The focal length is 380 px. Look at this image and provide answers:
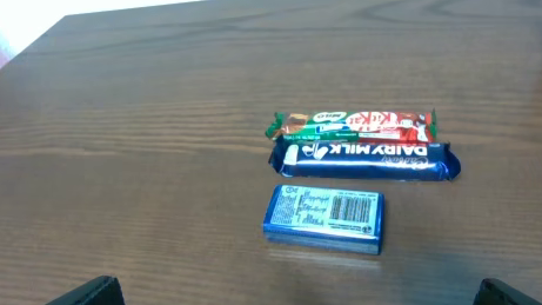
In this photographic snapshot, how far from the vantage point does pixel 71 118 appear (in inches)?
17.33

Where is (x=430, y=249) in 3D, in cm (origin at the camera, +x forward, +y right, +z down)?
(23.9, 10.4, 6.2)

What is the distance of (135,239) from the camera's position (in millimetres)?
295

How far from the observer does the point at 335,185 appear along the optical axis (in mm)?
293

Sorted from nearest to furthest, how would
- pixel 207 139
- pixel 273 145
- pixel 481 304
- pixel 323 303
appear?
pixel 481 304, pixel 323 303, pixel 273 145, pixel 207 139

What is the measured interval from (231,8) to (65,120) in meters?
0.283

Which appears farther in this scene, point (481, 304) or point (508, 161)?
point (508, 161)

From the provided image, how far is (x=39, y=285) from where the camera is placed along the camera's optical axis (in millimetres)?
282

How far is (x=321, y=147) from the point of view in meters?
0.301

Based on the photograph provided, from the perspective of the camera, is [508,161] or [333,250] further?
[508,161]

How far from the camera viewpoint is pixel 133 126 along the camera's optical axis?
1.325 ft

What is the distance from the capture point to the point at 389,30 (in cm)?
44.8

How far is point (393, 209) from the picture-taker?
267mm

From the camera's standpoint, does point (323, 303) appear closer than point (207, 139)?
Yes

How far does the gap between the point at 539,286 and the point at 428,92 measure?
0.645 feet

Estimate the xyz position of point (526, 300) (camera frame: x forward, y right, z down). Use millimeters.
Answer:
(74, 53, 31)

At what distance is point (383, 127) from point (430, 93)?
8.4 cm

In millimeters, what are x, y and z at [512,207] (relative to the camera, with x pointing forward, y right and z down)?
(248, 164, 38)

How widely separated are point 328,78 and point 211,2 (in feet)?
1.007

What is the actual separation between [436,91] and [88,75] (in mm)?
422

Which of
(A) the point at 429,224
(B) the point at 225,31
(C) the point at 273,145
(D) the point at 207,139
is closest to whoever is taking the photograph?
(A) the point at 429,224

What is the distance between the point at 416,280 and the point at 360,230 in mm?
46

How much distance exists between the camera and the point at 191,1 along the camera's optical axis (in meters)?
0.635
